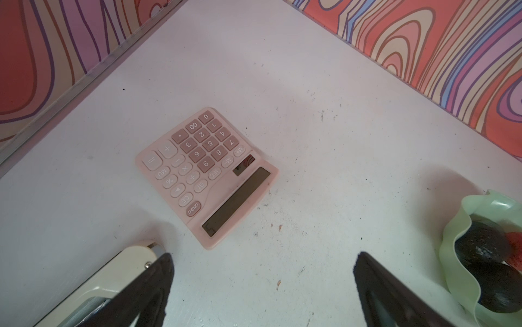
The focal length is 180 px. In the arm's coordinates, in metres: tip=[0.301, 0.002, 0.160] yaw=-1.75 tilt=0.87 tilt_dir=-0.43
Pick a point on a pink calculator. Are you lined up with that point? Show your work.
Pink calculator: at (211, 176)
Where the gripper would land if lowered vertically: (227, 248)
Gap right in the image ≈ -0.027 m
Gap up in the image ≈ 0.078 m
Image right, in the arm's axes = (cos(yaw), sin(yaw)) = (cos(-1.75), sin(-1.75)) = (-0.178, -0.984)
Image up, in the arm's axes = (-sin(yaw), cos(yaw)) = (0.984, -0.178)
Move = gap right × image right + gap up × image up = -0.027 × (-0.178, -0.984) + 0.078 × (0.984, -0.178) = (0.082, 0.013) m
Goal = tip + move = (0.301, 0.002) + (0.082, 0.013) = (0.383, 0.015) m
Length of the move = √(0.082² + 0.013²) = 0.083 m
Lined up (within 0.02 m)? 0.083 ≥ 0.02, so no
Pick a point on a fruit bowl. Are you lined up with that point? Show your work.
Fruit bowl: at (465, 284)
Where the gripper would land if lowered vertically: (227, 248)
Gap right in the image ≈ 0.307 m
Gap up in the image ≈ -0.045 m
Image right, in the arm's axes = (cos(yaw), sin(yaw)) = (cos(-1.75), sin(-1.75)) = (-0.178, -0.984)
Image up, in the arm's axes = (-sin(yaw), cos(yaw)) = (0.984, -0.178)
Move = gap right × image right + gap up × image up = 0.307 × (-0.178, -0.984) + (-0.045) × (0.984, -0.178) = (-0.099, -0.294) m
Goal = tip + move = (0.301, 0.002) + (-0.099, -0.294) = (0.202, -0.292) m
Length of the move = √((-0.099)² + (-0.294)²) = 0.310 m
Lined up (within 0.02 m)? 0.310 ≥ 0.02, so no
